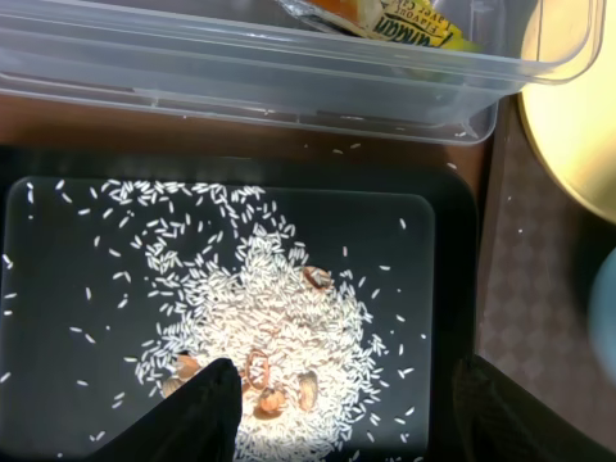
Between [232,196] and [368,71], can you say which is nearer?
[368,71]

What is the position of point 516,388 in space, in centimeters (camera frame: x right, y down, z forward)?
(3.7, 2.8, 7.1)

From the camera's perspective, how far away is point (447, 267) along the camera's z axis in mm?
244

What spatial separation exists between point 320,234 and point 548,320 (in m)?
0.155

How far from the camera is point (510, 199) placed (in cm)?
25.2

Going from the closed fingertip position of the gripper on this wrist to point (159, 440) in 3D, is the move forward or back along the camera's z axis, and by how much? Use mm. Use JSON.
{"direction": "back", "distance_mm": 34}

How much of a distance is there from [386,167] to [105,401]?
20.6 centimetres

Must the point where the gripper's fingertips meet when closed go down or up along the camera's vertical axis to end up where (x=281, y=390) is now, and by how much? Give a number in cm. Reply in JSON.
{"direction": "down", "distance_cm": 6.0}

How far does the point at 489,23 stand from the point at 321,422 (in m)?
0.266

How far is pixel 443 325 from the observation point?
9.64 inches

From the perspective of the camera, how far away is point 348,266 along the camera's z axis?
0.819 ft

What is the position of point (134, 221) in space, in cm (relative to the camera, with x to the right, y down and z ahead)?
(-9.9, -0.6, 24.8)

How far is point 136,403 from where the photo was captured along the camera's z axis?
0.244 meters

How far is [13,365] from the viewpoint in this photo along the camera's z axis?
0.804ft

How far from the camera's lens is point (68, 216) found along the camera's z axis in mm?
248

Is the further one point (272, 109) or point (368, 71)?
point (272, 109)

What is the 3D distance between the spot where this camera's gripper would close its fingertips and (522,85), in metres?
0.140

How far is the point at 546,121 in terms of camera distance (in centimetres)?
25.1

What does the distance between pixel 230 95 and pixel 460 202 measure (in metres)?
0.140

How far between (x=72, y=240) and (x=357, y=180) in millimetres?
166

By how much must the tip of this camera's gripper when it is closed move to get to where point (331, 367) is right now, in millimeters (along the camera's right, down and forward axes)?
(7, 47, 152)

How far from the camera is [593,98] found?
25.4 cm

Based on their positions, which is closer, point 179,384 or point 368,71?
point 368,71

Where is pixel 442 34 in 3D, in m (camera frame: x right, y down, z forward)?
(0.072, -0.106, 0.219)
